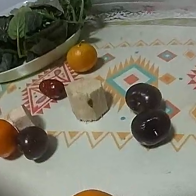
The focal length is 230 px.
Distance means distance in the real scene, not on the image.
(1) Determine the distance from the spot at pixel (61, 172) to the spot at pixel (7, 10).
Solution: It comes to 489 mm.
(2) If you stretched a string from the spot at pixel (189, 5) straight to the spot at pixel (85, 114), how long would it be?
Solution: About 236 mm.
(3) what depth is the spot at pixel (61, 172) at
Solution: Estimated at 162 mm.
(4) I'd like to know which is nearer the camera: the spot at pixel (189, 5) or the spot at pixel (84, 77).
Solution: That's the spot at pixel (84, 77).
